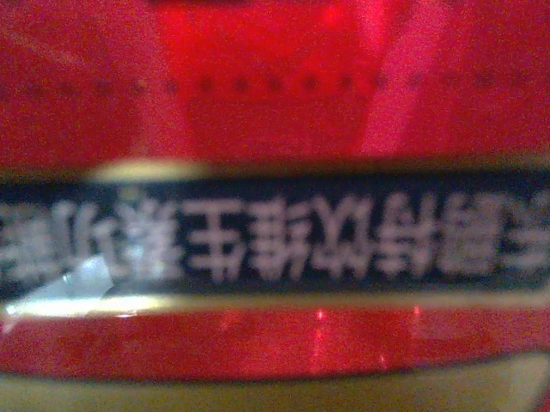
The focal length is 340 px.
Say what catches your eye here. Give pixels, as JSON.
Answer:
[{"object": "red label", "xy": [275, 103]}]

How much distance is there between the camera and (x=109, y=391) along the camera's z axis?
0.175 feet
